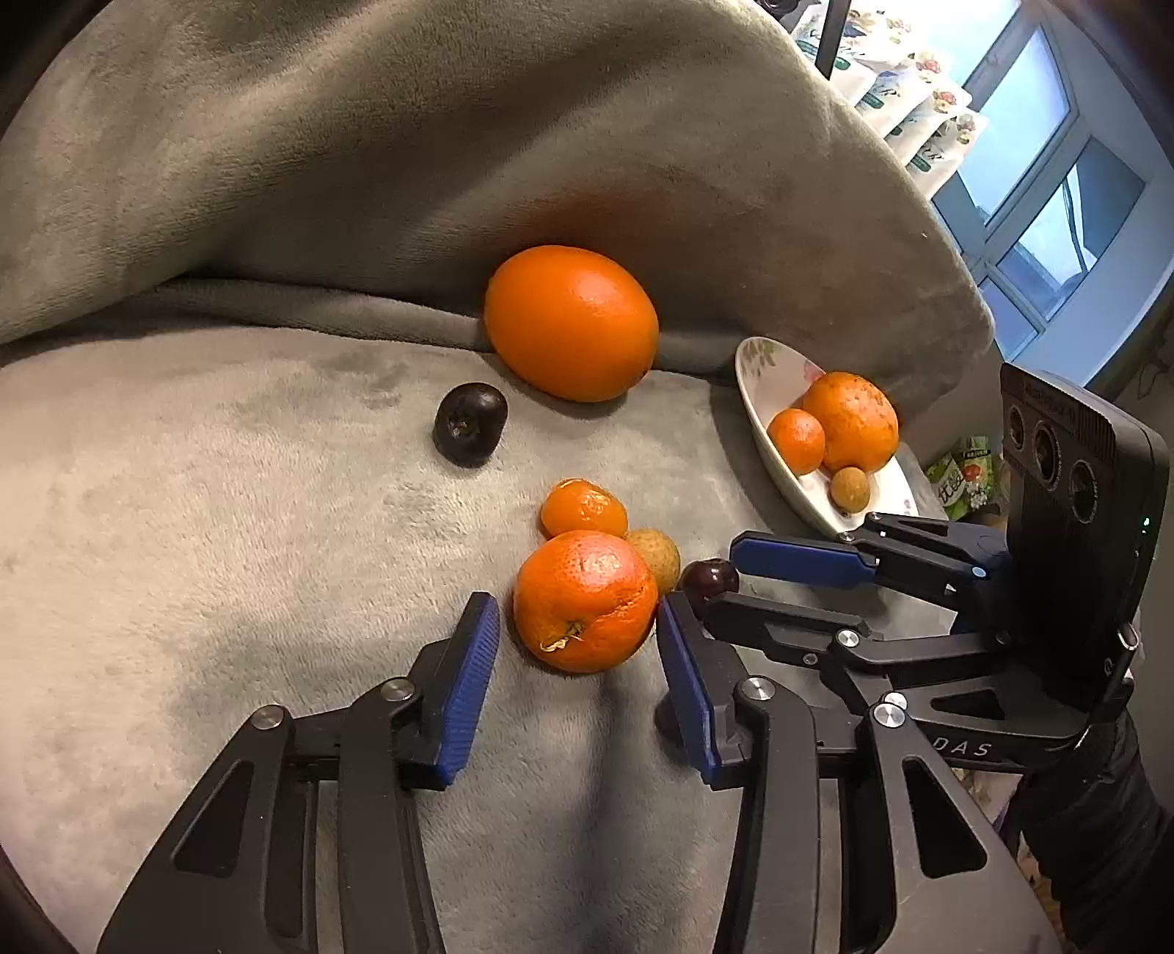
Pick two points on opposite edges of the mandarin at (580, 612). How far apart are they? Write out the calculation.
Actual size: about 4.1 cm
Endpoints: (563, 671), (604, 532)
Apparent size = sqrt((604 - 563)^2 + (671 - 532)^2) = 145 px
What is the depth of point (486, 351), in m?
0.195
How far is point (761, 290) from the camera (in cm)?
22.5
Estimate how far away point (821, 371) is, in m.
0.301
